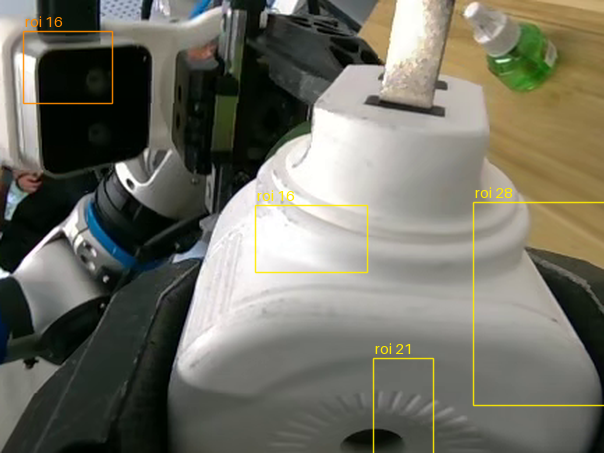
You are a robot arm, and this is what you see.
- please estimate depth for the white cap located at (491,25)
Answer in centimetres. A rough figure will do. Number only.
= 38
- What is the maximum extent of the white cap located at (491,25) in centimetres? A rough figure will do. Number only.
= 4
